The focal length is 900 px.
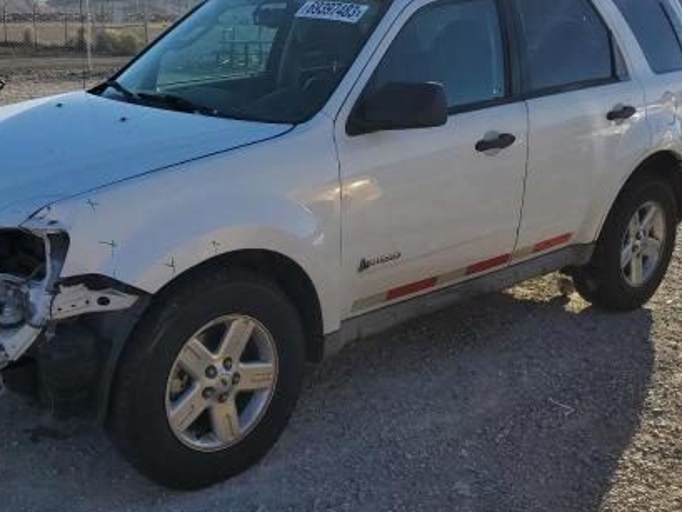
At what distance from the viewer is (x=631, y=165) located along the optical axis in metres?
5.19

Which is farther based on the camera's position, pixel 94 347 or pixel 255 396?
pixel 255 396

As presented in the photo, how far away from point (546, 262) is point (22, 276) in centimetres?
289

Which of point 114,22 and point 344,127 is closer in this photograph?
point 344,127

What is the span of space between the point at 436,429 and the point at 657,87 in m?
2.54

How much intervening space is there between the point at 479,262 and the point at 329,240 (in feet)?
3.72

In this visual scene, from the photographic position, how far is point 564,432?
4152mm

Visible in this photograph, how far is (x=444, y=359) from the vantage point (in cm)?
488

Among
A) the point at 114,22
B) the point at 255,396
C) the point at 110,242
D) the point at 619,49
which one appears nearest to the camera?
the point at 110,242

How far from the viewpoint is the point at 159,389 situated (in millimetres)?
3182

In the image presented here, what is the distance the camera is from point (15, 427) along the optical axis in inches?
153

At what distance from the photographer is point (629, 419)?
431 centimetres

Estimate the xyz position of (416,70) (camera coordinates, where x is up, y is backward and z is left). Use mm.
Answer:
(837, -4083, -337)

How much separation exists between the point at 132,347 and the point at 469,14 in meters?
2.37

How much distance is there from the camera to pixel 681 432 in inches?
166

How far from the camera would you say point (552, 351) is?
16.6 ft

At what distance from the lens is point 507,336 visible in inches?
206

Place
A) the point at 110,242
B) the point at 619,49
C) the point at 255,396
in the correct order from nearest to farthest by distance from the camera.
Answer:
the point at 110,242 < the point at 255,396 < the point at 619,49

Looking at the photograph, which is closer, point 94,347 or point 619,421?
point 94,347

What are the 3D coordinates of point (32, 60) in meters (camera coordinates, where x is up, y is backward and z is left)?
(5.04, -22.61, 7.97)

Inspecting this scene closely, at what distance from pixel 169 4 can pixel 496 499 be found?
2223 cm

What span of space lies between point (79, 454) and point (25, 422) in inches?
14.7

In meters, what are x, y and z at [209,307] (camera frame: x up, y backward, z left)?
(-0.19, -3.26, 0.48)
